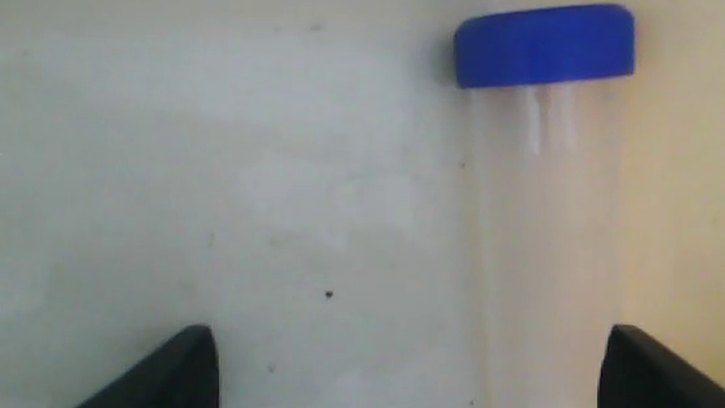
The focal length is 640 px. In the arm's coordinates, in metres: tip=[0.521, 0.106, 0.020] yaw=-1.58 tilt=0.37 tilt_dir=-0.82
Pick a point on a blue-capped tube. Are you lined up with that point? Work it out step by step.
Blue-capped tube: pixel (544, 295)
Spot straight below the gripper: (384, 336)
Offset right in the image ≈ 0.037 m
Offset up in the image ≈ 0.008 m
Image right, in the arm's axes = (cos(yaw), sin(yaw)) = (cos(-1.58), sin(-1.58)) = (-0.009, -1.000)
Image up, in the arm's axes = (-sin(yaw), cos(yaw)) = (1.000, -0.009)
Move = offset right × image right + offset up × image up = 0.037 × (-0.009, -1.000) + 0.008 × (1.000, -0.009) = (0.008, -0.037) m
New position = tip + move = (0.521, 0.106) + (0.008, -0.037) = (0.529, 0.069) m
Distance to move = √(0.008² + (-0.037)²) = 0.038 m
Lined up (within 0.02 m)? 0.038 ≥ 0.02, so no
